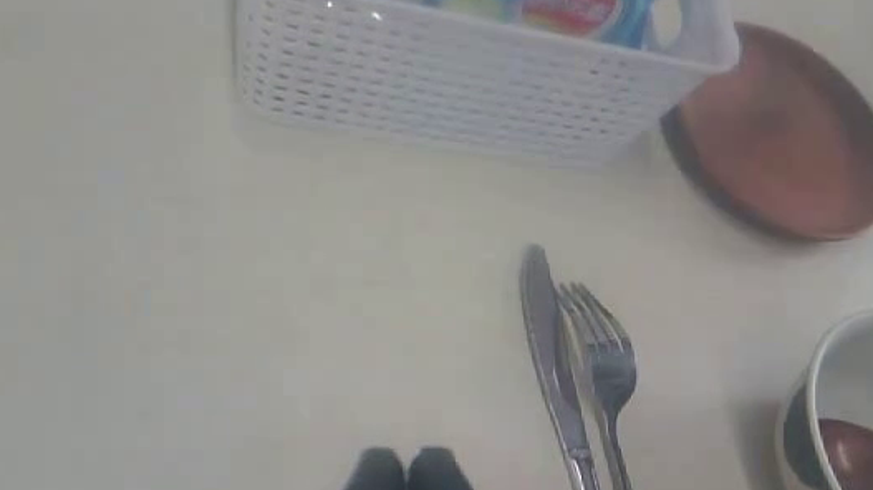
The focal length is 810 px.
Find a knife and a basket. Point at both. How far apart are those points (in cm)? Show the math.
Knife: pixel (545, 333), depth ≈ 37.2 cm
Basket: pixel (328, 57), depth ≈ 34.3 cm
Difference across the image ≈ 15.1 cm
Depth difference = 37.2 - 34.3 = 2.9 cm
Distance = sqrt(difference across the image^2 + depth difference^2) = sqrt(15.1^2 + 2.9^2) = 15.4 cm
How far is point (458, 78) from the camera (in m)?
0.35
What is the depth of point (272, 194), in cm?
37.4
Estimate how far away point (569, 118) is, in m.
0.39
